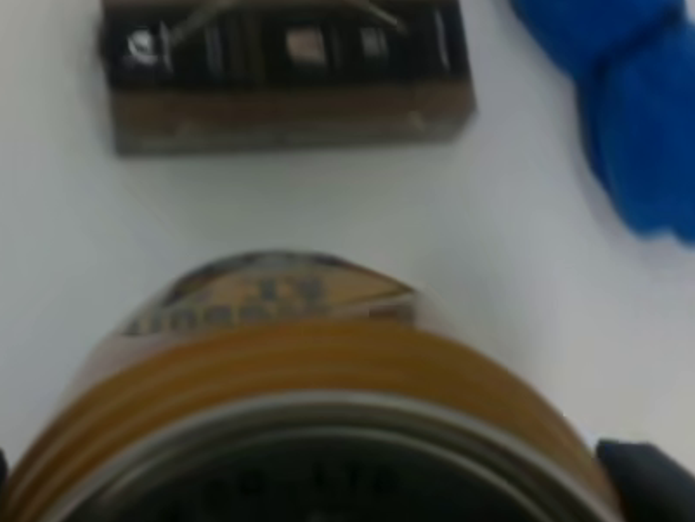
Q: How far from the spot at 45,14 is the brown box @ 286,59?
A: 4.3 inches
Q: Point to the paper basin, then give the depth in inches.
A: This photo doesn't show any paper basin.
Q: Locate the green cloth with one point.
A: I can't answer that: there isn't a green cloth in the photo.
